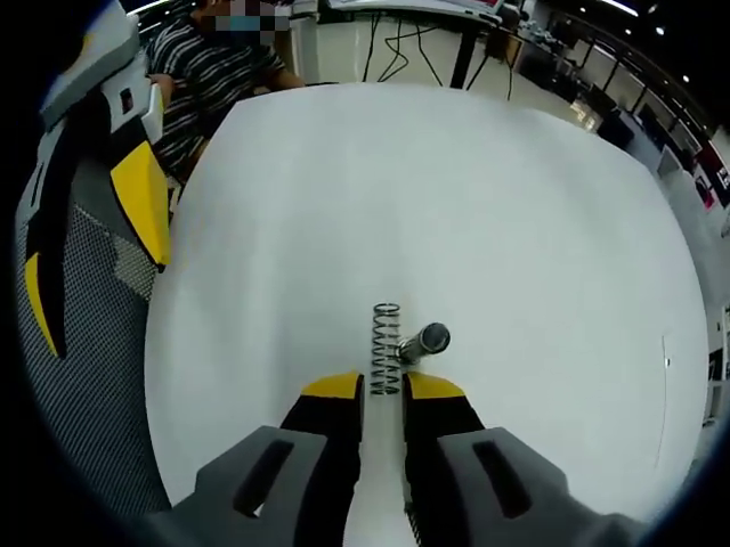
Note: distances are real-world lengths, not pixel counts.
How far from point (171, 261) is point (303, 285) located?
5.08 inches

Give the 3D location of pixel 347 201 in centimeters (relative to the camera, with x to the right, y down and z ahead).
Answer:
(-2.1, -5.2, 17.9)

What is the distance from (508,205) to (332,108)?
0.742 feet

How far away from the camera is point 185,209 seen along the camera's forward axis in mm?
175

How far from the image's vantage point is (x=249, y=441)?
0.160 feet

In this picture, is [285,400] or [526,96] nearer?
[285,400]

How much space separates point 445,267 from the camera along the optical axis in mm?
157

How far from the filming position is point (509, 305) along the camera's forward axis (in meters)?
0.146

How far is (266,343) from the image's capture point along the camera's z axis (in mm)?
131

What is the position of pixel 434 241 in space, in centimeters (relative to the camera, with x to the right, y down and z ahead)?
(4.2, -2.0, 16.6)

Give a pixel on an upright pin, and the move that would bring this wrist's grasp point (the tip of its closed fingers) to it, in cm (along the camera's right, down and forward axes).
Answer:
(427, 342), offset (1.4, -3.6, -4.6)

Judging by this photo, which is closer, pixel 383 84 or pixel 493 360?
pixel 493 360

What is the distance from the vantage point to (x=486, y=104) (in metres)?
0.280

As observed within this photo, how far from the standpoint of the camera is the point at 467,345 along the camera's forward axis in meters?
0.135

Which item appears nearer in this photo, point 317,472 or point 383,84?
point 317,472

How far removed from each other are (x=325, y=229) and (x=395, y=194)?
6.2 cm

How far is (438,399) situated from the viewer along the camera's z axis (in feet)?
0.260

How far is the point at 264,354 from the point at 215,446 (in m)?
0.079

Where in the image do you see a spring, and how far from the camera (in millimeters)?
(387, 337), 135 millimeters
